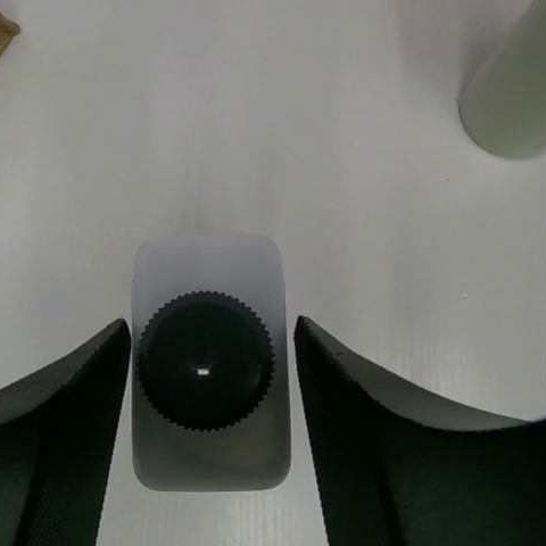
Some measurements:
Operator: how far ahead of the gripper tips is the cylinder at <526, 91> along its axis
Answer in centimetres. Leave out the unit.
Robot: 14.0
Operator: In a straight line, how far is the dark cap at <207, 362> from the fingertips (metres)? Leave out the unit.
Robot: 0.023
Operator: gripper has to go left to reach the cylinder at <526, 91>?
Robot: no
